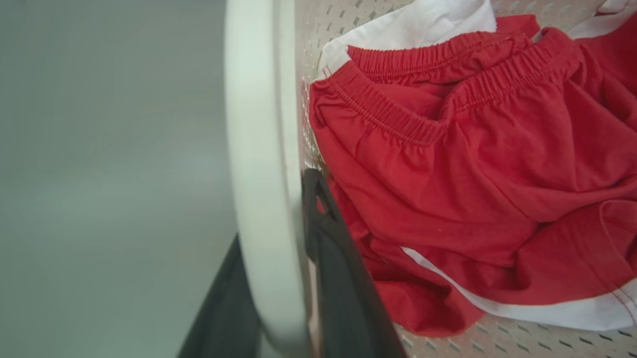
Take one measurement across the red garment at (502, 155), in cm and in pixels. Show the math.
Real size ≈ 15.5 cm
Edge pixels: (485, 33), (526, 319)
Size in pixels = √((526 - 485)² + (319 - 33)²) = 289 px
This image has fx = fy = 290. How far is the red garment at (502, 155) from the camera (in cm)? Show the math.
Depth = focal length × real size / size in pixels = 290 × 15.5 / 289 = 15.6 cm
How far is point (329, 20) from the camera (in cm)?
16.2
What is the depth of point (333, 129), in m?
0.150
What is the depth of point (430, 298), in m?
0.155
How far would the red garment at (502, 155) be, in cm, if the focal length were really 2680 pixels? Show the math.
Depth = focal length × real size / size in pixels = 2680 × 15.5 / 289 = 143.7 cm
